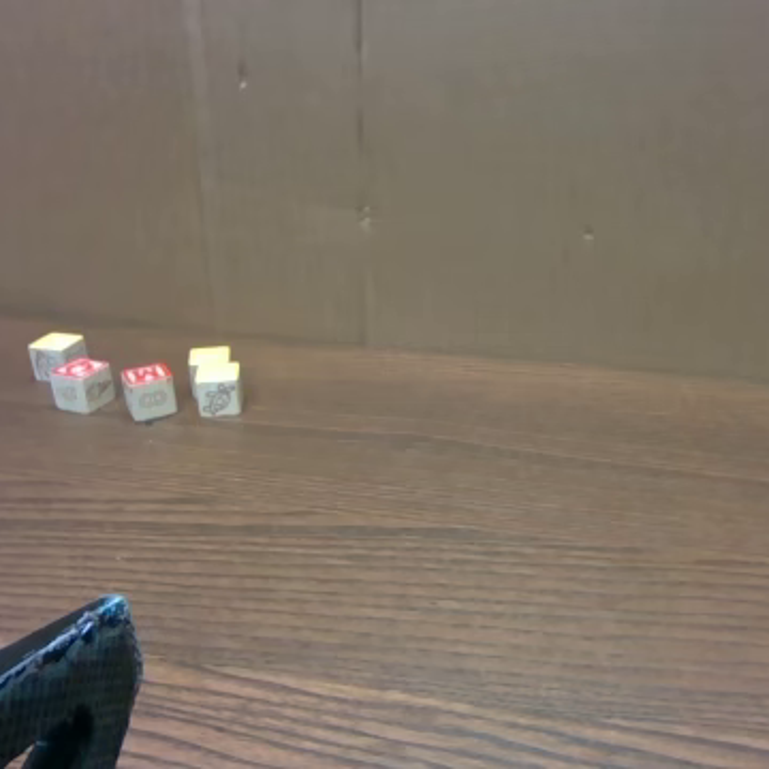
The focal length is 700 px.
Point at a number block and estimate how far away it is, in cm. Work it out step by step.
Location: (82, 377)
Edge pixels: (55, 393), (111, 379)
Span in the image = sqrt((111 - 55)^2 + (393 - 379)^2) = 58 px
Physical span: about 4.1 cm
Depth = focal length * physical span / span in the image = 700 * 4.1 / 58 = 49.5 cm
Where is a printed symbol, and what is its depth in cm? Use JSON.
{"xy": [221, 396], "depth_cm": 51.0}
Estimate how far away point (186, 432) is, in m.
0.491
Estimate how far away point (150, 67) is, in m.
0.564
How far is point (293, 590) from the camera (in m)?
0.356
